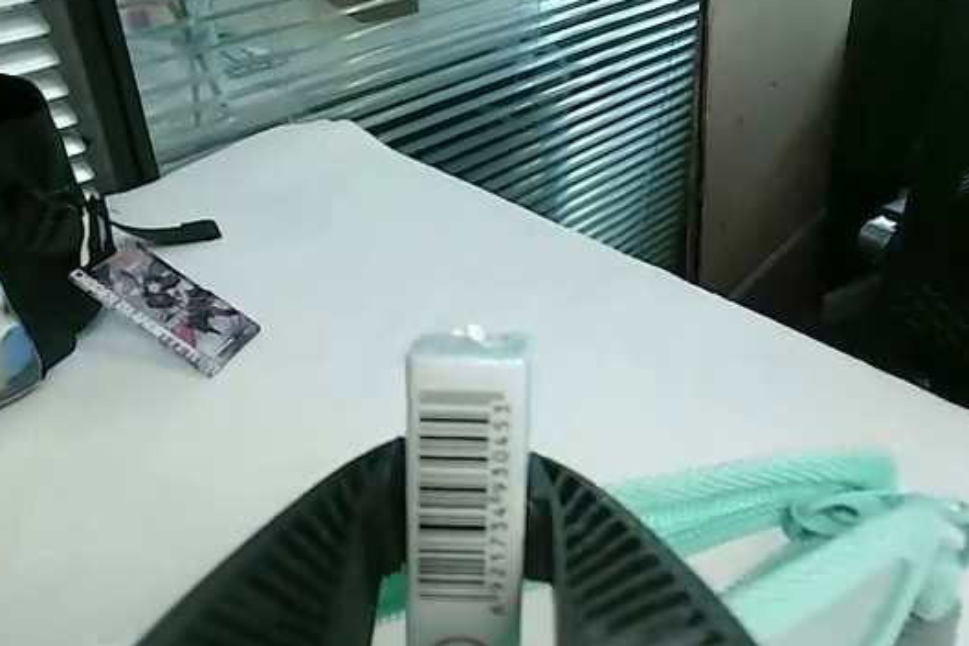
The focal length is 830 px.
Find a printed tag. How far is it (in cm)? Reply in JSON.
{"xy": [167, 307], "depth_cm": 47.2}
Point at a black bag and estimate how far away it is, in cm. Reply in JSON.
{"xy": [0, 156], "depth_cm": 41.5}
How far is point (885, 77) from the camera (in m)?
1.270
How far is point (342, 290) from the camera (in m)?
0.523
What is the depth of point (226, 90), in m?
0.674
